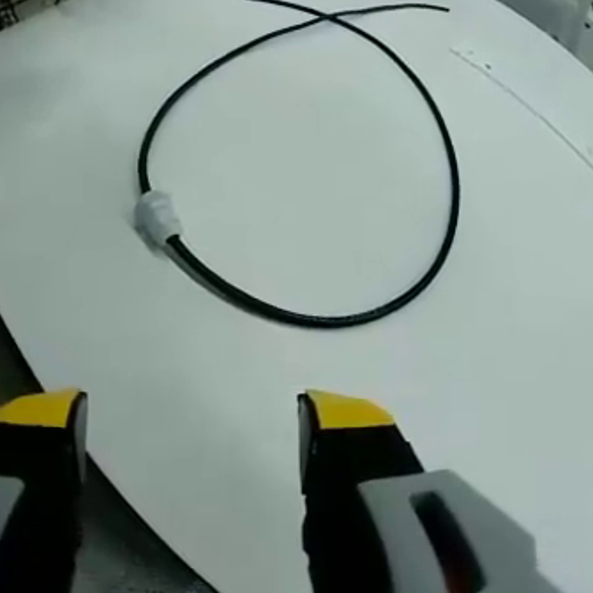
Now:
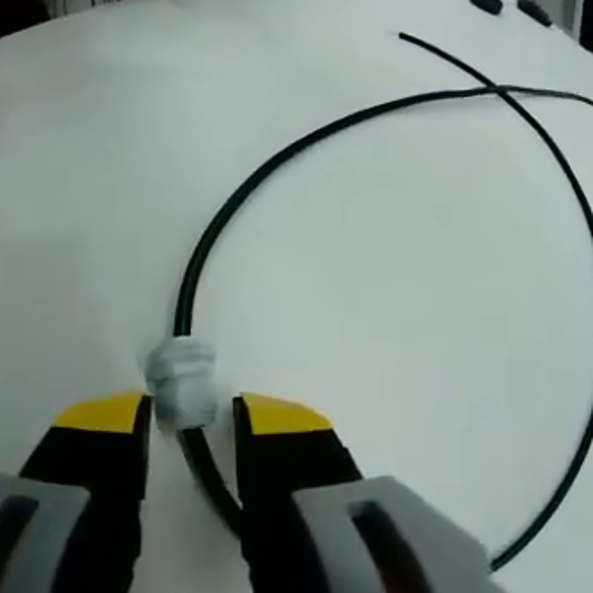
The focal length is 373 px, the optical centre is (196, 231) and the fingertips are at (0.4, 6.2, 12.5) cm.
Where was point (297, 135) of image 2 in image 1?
[173, 90]
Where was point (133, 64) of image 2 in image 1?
[48, 71]
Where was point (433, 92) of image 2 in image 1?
[272, 32]
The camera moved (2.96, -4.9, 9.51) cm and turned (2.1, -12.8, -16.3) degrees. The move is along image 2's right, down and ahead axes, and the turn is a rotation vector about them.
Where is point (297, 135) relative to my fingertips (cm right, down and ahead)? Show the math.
In image 1: (173, 90)
Lens distortion: too large to triangulate
Estimated depth ~ 21.1 cm
Right of the camera ~ 6.0 cm
Down from the camera ~ -5.8 cm
Offset = (right, down, depth) - fingertips = (6.0, -5.8, 21.1) - (0.4, 6.2, 12.5) = (5.6, -12.0, 8.6) cm
Would closing now pinch that exact spot? no
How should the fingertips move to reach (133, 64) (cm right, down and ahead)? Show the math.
In image 1: (48, 71)
Lens distortion: too large to triangulate
Estimated depth ~ 27.5 cm
Right of the camera ~ -5.1 cm
Down from the camera ~ -13.4 cm
Offset = (right, down, depth) - fingertips = (-5.1, -13.4, 27.5) - (0.4, 6.2, 12.5) = (-5.5, -19.6, 15.0) cm
Would closing now pinch that exact spot? no
